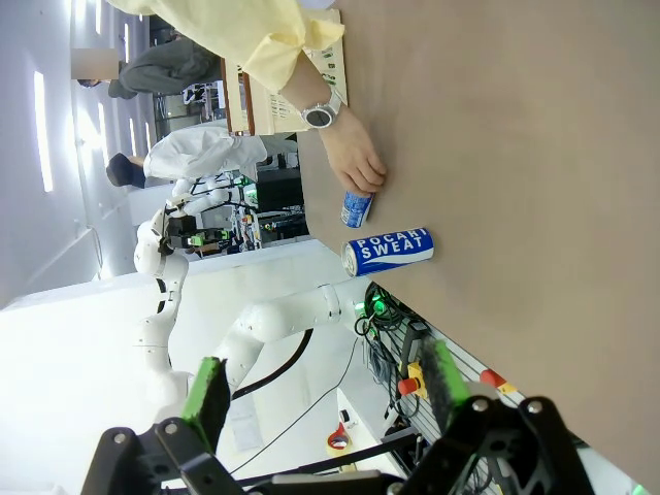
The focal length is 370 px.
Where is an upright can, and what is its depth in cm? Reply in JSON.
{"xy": [390, 250], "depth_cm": 51.4}
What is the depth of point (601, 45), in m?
0.215
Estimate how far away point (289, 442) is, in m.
2.316
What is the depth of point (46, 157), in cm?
236.8
